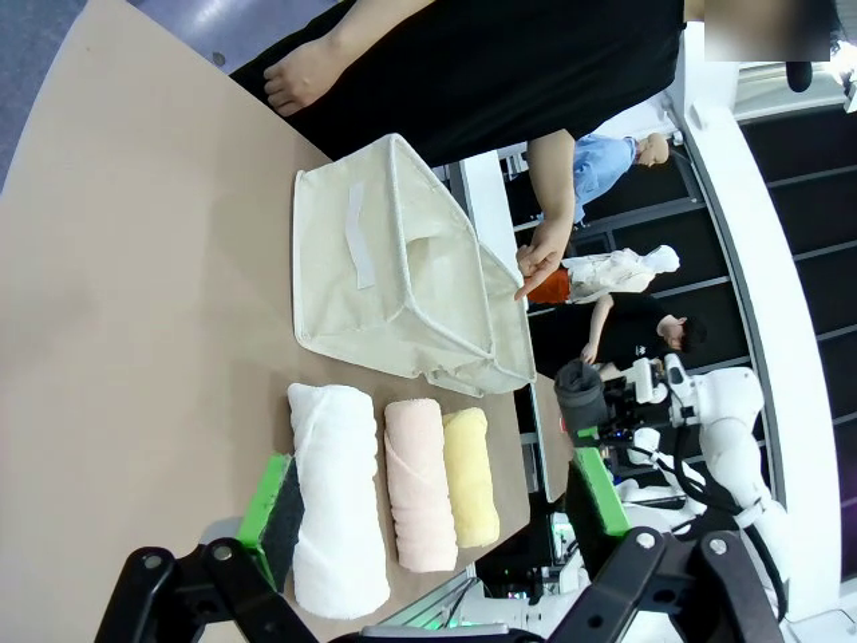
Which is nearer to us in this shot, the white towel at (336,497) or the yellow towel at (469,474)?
The white towel.
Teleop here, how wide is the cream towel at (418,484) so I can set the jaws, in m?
Around 0.075 m.
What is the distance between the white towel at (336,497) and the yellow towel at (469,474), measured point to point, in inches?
Around 13.6 in.
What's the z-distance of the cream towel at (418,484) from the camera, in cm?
Around 55.2 cm.
